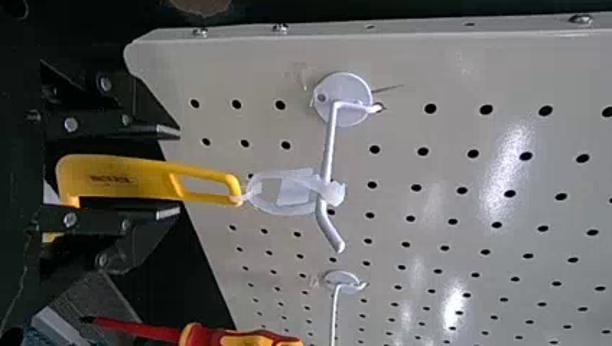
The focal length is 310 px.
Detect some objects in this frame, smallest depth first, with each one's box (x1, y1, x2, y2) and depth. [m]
- white zip tie: [230, 170, 345, 216]; 0.115 m
- white metal hook: [312, 72, 382, 254]; 0.176 m
- white metal pegboard: [126, 13, 612, 346]; 0.210 m
- white metal hook: [323, 271, 368, 346]; 0.285 m

